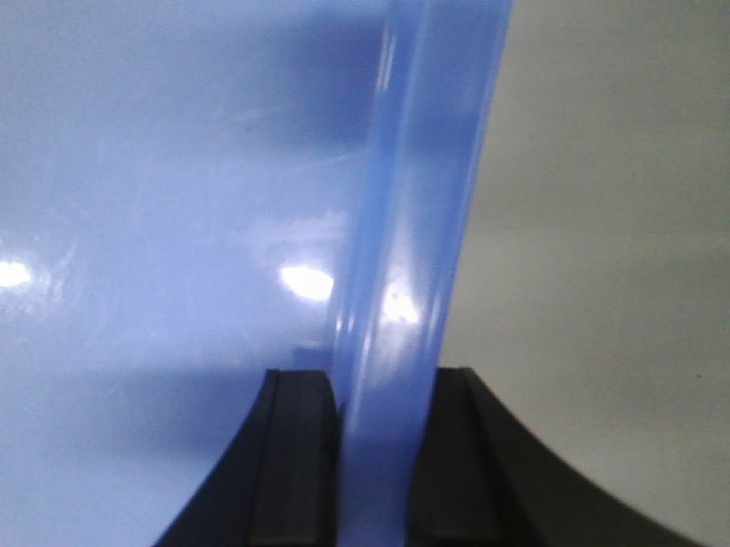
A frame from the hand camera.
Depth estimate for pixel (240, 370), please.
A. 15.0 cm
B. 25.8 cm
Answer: A.
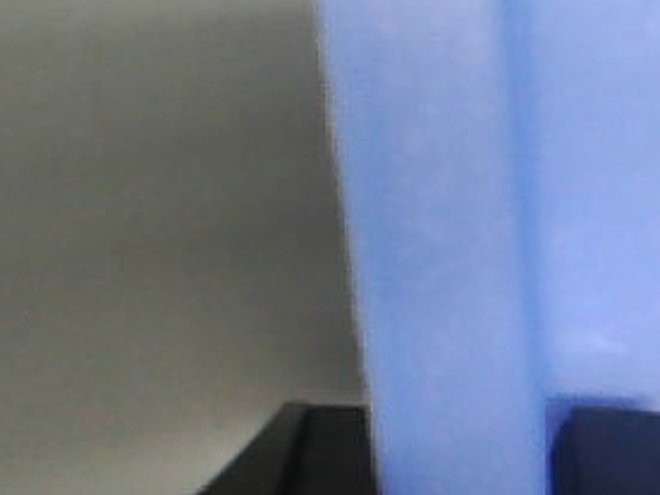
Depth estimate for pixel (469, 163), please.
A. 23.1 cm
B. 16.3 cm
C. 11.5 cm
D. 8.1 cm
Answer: D.
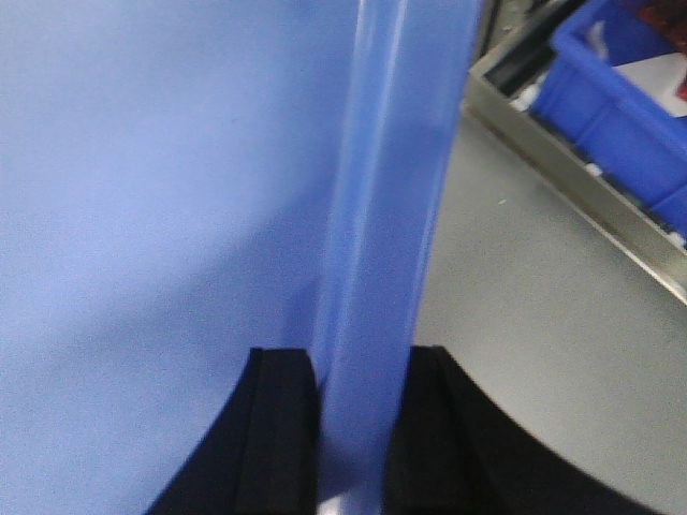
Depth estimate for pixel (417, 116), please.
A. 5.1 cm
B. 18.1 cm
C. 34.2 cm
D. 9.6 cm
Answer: D.
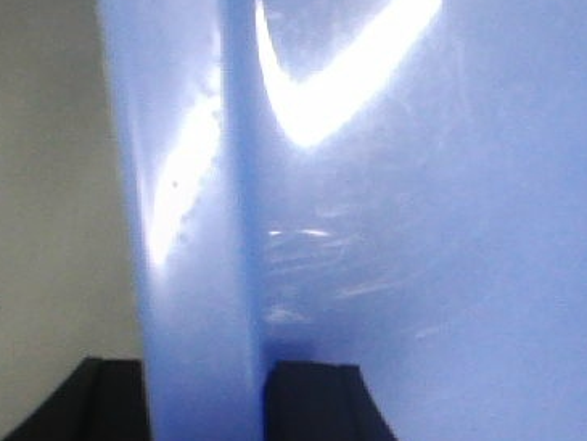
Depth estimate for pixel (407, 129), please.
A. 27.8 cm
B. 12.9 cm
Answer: B.
